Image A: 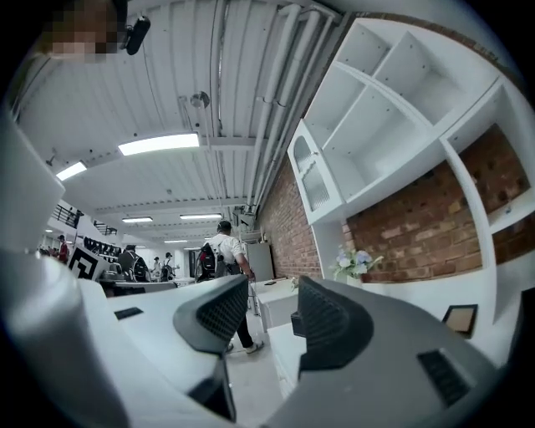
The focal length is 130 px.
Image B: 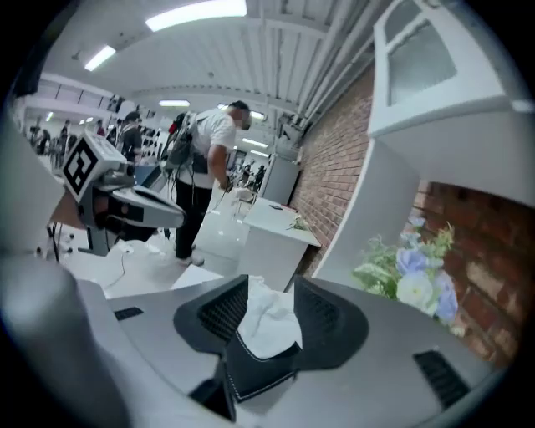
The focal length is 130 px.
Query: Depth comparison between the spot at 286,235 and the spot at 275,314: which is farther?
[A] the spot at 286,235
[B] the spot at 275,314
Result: A
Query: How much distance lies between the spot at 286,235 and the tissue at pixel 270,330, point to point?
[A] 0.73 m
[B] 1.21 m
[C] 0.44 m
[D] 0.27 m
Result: A
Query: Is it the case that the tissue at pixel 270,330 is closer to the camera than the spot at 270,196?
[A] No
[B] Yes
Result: B
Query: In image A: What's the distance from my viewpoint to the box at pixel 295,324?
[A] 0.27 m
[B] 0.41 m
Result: B
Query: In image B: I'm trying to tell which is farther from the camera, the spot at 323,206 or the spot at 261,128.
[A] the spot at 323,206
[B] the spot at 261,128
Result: B
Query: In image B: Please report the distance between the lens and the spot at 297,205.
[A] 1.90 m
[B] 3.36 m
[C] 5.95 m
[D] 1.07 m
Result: A
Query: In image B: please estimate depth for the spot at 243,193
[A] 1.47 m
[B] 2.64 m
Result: B
